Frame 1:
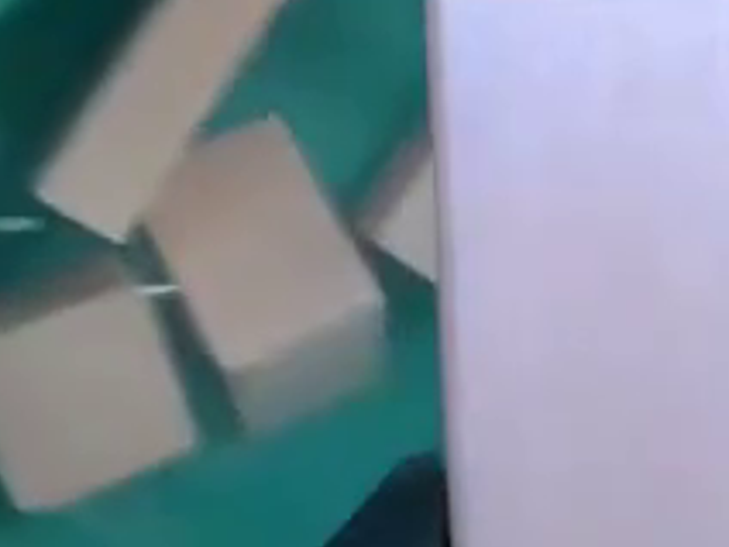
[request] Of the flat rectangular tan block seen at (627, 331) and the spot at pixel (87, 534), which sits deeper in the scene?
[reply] The spot at pixel (87, 534).
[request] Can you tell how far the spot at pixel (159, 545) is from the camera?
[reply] Looks like 8.9 inches.
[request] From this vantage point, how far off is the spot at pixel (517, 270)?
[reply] Depth: 3.4 inches.
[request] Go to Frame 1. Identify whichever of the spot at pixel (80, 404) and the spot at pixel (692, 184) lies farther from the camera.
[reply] Looks like the spot at pixel (80, 404).
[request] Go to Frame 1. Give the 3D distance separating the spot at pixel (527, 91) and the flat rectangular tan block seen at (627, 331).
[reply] Approximately 0.8 inches.
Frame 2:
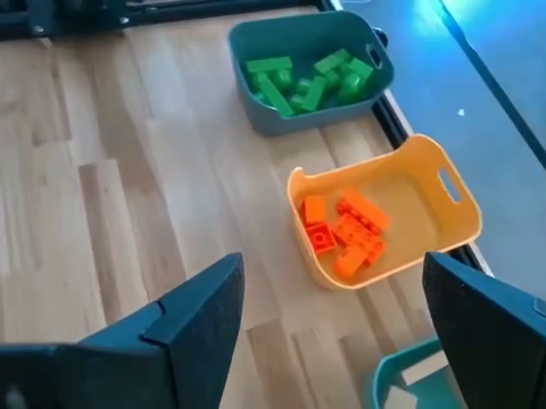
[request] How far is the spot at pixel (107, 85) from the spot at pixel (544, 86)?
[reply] Close to 89.9 inches.
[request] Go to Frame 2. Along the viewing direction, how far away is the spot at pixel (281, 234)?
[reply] Roughly 17.9 inches from the viewpoint.
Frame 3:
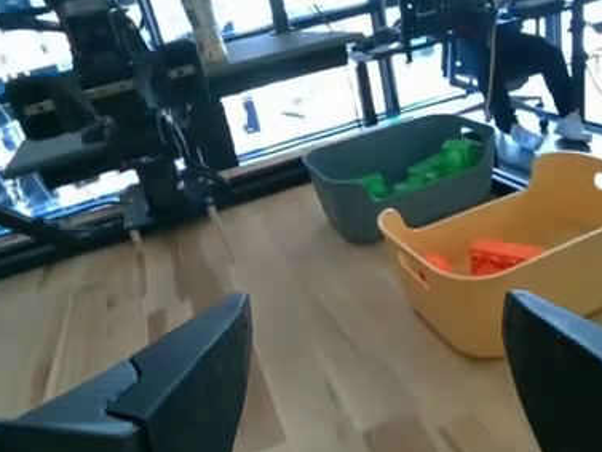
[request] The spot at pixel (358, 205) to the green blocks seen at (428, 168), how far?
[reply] Just about 5.9 inches.
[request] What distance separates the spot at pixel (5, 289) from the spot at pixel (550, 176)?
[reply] My estimate is 25.3 inches.
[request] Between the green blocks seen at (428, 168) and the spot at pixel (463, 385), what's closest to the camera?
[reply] Pretty sure it's the spot at pixel (463, 385).
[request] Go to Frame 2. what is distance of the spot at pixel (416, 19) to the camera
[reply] Looks like 79.0 inches.
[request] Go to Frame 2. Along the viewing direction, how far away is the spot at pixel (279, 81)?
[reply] 20.3 inches or so.
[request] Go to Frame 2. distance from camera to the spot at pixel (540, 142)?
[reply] Depth: 68.9 inches.
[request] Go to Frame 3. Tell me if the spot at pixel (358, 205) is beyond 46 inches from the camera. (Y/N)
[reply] N
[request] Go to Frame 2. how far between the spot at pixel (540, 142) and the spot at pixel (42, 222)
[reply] Estimated: 83.1 inches.
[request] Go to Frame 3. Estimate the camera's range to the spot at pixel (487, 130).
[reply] The camera is 22.7 inches from the spot at pixel (487, 130).
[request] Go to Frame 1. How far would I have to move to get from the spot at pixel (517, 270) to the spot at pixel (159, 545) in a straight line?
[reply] About 6.2 inches.
